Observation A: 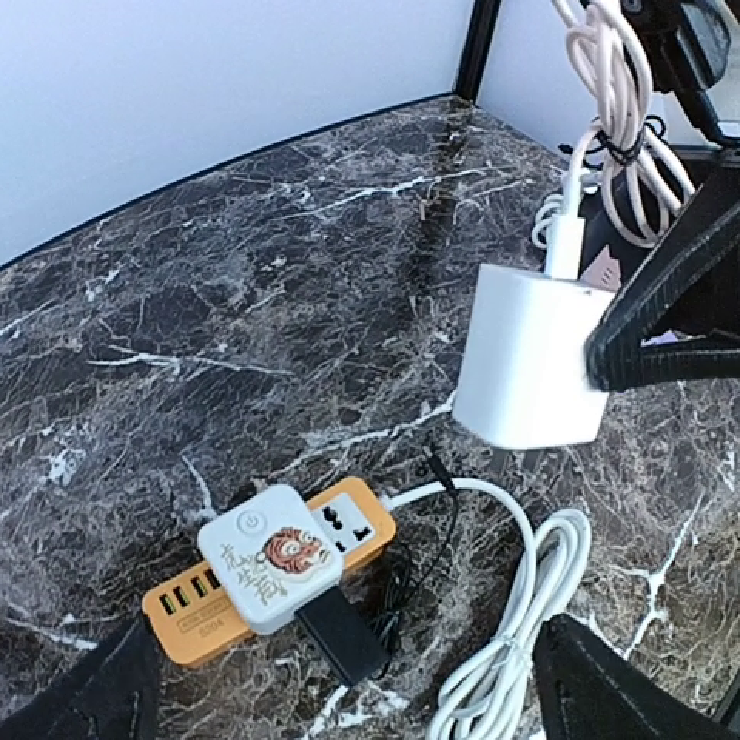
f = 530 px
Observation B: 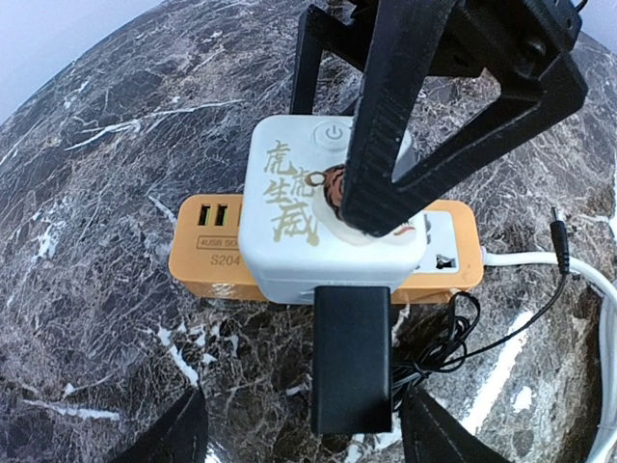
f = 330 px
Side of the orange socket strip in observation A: left.
